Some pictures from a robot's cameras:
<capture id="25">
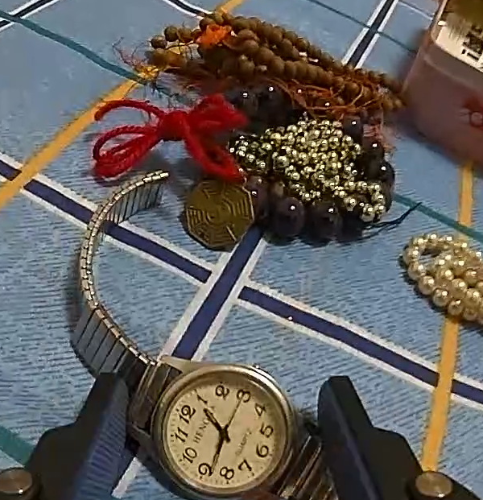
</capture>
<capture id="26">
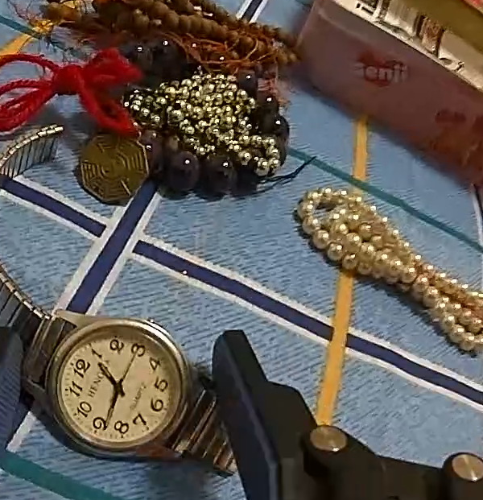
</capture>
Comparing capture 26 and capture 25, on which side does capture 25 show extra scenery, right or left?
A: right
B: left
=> B
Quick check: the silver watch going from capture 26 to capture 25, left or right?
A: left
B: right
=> B
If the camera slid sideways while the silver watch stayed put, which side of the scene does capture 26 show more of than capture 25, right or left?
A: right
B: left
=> A
